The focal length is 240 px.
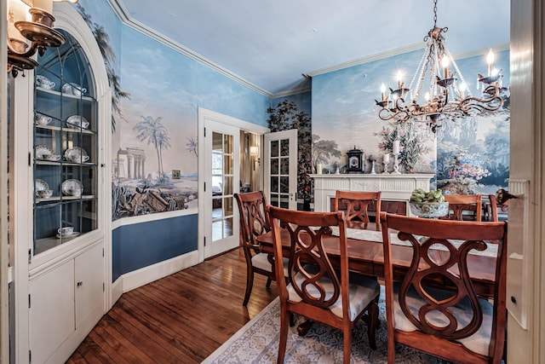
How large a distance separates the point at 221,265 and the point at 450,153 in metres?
3.44

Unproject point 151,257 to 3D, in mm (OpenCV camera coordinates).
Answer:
(-1408, 879, 2758)

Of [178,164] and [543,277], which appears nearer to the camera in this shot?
[543,277]

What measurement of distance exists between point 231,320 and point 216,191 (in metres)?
2.06

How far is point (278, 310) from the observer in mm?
2145

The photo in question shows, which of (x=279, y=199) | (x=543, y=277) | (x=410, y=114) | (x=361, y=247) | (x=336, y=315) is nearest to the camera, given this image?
(x=543, y=277)

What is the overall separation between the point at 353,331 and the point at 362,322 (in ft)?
0.49

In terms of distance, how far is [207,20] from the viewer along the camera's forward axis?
8.59 ft

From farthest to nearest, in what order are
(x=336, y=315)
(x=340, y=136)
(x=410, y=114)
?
1. (x=340, y=136)
2. (x=410, y=114)
3. (x=336, y=315)

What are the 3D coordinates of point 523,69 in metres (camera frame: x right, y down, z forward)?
(0.52, -0.23, 0.49)

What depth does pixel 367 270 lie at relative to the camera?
141 centimetres

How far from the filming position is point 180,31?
2.79 m

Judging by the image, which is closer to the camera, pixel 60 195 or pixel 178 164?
pixel 60 195

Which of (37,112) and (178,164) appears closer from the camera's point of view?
(37,112)

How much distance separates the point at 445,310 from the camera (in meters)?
1.11

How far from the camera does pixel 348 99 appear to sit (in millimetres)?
3674

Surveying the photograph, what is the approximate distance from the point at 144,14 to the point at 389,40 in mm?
2877

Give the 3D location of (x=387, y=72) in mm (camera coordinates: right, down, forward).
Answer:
(1633, -1554, 3389)

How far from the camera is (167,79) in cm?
292

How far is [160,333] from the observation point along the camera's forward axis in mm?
1849

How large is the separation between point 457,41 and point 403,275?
3.18 metres

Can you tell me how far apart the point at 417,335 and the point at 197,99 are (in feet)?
11.0

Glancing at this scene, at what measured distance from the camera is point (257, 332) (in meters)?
1.85
